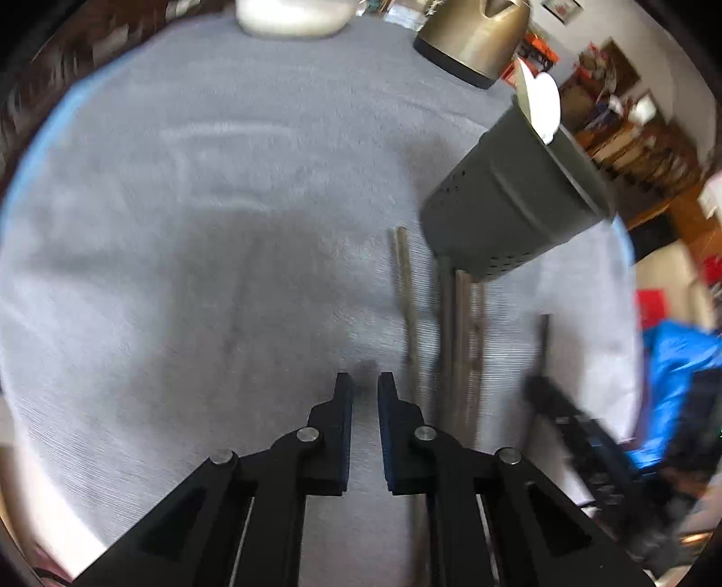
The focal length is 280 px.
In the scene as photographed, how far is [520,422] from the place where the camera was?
0.14 m

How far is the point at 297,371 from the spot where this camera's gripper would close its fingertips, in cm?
3.3

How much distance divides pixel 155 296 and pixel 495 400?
0.603 feet

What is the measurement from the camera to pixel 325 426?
0.272 feet

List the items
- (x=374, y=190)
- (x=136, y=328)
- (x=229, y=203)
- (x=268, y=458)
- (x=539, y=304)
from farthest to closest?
(x=539, y=304), (x=374, y=190), (x=229, y=203), (x=136, y=328), (x=268, y=458)

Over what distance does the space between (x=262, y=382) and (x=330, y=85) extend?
0.731ft

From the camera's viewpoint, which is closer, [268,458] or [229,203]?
[268,458]

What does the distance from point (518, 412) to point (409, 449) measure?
0.368 ft

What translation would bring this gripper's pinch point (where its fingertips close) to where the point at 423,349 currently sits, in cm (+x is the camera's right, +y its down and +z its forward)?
(3.2, -1.5, 0.3)

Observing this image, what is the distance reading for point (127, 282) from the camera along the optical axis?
94 millimetres

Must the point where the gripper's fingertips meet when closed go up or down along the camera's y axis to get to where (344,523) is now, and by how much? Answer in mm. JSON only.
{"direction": "down", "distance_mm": 64}

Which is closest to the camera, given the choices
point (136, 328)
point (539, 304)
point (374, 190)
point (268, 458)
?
point (268, 458)

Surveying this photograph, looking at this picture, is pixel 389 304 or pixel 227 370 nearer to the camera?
pixel 227 370

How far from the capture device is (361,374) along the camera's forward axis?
0.12 meters

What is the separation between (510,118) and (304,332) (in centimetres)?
13.3

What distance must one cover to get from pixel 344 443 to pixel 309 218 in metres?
0.10

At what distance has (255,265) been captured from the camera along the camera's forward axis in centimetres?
11.7

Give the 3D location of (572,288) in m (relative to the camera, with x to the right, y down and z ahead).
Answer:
(0.199, -0.020, 0.202)

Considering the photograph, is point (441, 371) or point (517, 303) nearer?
point (441, 371)

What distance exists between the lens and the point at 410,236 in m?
0.15

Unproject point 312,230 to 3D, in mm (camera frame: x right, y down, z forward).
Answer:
(-23, -39, 130)

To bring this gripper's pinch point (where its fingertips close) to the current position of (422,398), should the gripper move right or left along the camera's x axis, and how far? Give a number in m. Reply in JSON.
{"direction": "right", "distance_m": 0.031}

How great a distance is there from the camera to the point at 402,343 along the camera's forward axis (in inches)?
5.14

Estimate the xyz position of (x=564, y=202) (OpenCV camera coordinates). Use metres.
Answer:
(0.082, -0.043, 0.083)

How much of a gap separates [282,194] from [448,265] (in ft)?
0.32

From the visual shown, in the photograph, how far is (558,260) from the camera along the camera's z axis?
20.4 centimetres

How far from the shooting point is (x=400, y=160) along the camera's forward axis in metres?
0.17
